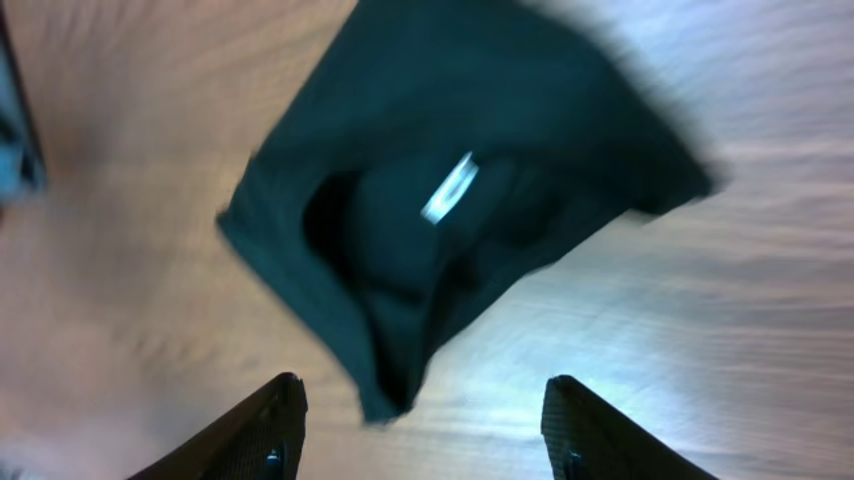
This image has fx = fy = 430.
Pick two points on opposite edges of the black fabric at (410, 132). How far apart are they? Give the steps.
Physical size ≈ 17.7 cm
Edge pixels: (338, 36), (520, 278)
Apparent size = √((520 − 338)² + (278 − 36)²) = 303 px
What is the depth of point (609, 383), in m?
0.250
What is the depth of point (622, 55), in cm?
20.7
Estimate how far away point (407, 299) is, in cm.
27.1
